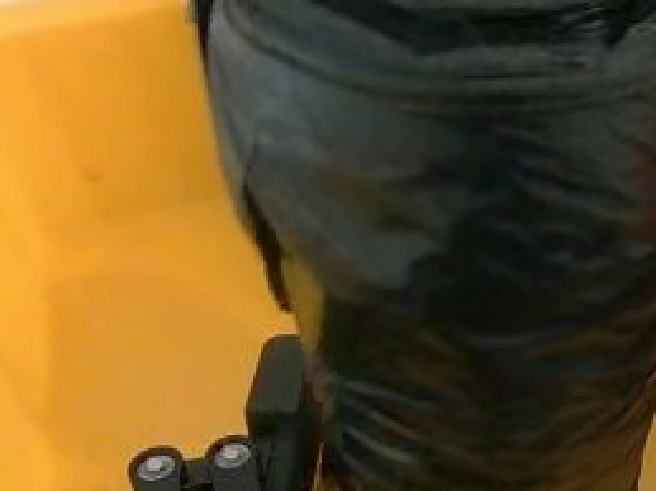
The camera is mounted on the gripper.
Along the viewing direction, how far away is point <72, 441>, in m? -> about 0.256 metres
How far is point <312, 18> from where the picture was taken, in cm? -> about 8.5 centimetres
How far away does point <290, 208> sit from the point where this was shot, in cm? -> about 9.5 centimetres
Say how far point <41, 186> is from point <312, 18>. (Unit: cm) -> about 21.2 centimetres
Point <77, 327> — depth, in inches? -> about 11.0 inches
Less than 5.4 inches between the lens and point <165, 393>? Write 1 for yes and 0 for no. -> 0
